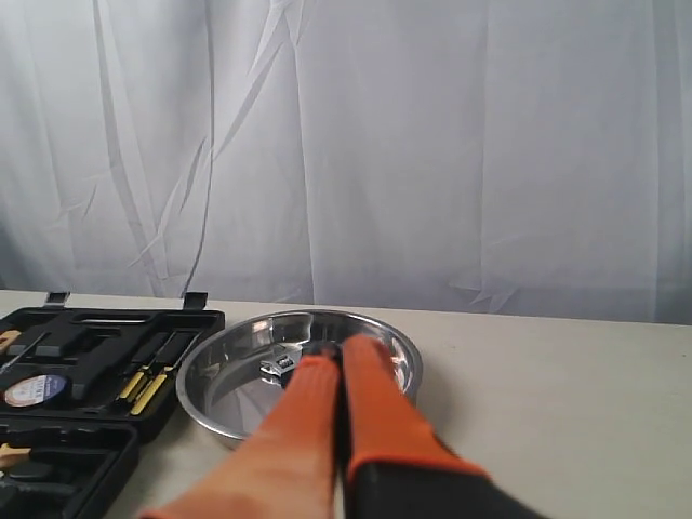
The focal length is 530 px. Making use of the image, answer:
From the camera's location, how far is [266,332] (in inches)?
24.84

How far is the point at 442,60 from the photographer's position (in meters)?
0.671

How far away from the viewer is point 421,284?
2.554ft

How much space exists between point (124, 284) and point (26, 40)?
39.0cm

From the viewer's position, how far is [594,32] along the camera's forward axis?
0.626 meters

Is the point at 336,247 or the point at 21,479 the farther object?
the point at 336,247

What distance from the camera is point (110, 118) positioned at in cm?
79.6

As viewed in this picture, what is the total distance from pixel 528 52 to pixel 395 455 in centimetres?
66.4

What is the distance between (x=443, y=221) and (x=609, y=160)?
0.217 meters

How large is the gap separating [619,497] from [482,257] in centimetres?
38.1

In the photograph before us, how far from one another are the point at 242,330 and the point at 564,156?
452 millimetres

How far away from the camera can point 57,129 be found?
32.17 inches

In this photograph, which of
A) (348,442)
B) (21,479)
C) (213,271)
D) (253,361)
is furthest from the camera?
(213,271)

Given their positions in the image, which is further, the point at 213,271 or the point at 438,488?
the point at 213,271

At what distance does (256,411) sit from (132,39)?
0.544 meters

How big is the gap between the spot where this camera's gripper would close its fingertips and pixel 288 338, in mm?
529

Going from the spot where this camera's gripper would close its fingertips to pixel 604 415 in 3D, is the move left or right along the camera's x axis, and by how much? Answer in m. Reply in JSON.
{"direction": "right", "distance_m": 0.241}

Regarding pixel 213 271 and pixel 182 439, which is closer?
pixel 182 439

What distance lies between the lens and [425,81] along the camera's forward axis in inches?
26.93

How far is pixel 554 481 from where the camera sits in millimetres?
422

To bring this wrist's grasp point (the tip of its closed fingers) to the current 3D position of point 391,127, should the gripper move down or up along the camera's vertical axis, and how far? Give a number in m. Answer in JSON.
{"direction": "up", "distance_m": 0.181}

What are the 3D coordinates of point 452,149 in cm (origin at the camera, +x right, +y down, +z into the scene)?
(14.3, -11.7, 70.5)

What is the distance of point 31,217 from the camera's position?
872 mm

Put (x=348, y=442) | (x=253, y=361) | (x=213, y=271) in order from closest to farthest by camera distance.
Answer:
(x=348, y=442)
(x=253, y=361)
(x=213, y=271)

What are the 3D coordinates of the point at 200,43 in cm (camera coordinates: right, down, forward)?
(-19.7, -26.6, 73.3)

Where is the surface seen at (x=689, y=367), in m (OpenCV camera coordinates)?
(0.366, 0.137, 0.572)

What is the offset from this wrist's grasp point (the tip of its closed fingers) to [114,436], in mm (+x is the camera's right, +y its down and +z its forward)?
(-195, 136, 337)
